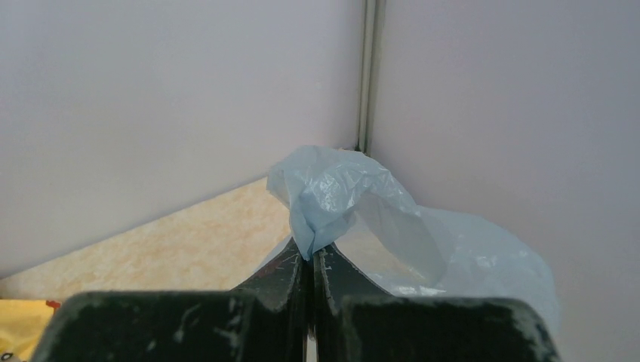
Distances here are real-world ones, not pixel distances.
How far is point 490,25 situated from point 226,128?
495mm

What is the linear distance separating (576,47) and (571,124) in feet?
0.26

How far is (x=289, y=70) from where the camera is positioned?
0.64 m

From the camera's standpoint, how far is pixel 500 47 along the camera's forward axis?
391 millimetres

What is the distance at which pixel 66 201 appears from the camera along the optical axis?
632 mm

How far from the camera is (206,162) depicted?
0.71m

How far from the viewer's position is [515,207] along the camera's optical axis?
1.521 feet

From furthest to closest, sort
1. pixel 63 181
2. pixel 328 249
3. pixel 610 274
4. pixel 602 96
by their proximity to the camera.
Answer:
pixel 63 181
pixel 610 274
pixel 602 96
pixel 328 249

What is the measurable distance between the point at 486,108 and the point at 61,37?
59.6 centimetres

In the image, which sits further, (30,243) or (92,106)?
(30,243)

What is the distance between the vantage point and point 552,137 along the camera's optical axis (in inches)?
14.63

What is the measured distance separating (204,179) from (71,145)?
10.14 inches

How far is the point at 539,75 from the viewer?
359mm

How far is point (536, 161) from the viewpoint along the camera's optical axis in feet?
1.32

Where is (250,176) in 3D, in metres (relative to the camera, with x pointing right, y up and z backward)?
(-0.172, 0.017, -0.801)

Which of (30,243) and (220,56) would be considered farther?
(30,243)

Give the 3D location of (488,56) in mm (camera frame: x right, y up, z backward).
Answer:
(214, 161, -411)

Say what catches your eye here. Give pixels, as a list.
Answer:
- bag [340,196]
